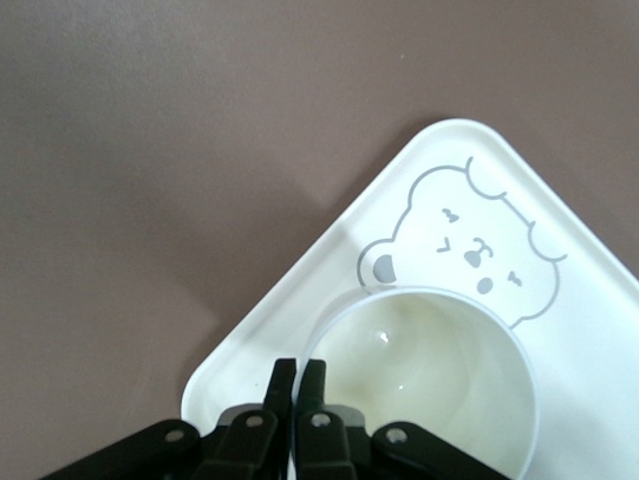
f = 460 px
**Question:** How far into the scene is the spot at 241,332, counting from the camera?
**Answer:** 23.2 cm

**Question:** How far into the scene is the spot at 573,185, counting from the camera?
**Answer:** 24.9 cm

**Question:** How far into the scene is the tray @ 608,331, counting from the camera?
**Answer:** 25.4 cm

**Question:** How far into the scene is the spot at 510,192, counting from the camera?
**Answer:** 24.2 cm

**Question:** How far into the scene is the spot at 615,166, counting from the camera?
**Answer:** 25.0 cm

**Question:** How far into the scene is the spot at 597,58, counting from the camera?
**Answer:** 24.3 cm

